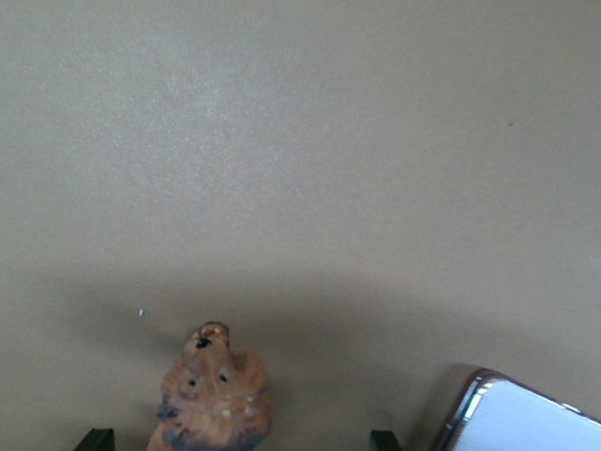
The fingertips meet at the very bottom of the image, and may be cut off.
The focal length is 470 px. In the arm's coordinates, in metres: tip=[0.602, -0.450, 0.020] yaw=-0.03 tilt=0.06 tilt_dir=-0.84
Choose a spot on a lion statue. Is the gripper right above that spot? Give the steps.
Lion statue: pixel (202, 426)
Going straight down, the gripper lands at: (243, 444)
Offset right in the image ≈ -0.011 m
Offset up in the image ≈ 0.015 m
Image right, in the arm's axes = (cos(yaw), sin(yaw)) = (cos(-0.03), sin(-0.03)) = (1.000, -0.030)
Image up, in the arm's axes = (-sin(yaw), cos(yaw)) = (0.030, 1.000)
Move = offset right × image right + offset up × image up = -0.011 × (1.000, -0.030) + 0.015 × (0.030, 1.000) = (-0.011, 0.015) m
Target = tip + move = (0.602, -0.450) + (-0.011, 0.015) = (0.591, -0.435) m
Distance to move = √((-0.011)² + 0.015²) = 0.019 m
Lined up (within 0.02 m)? 0.019 < 0.02, so yes
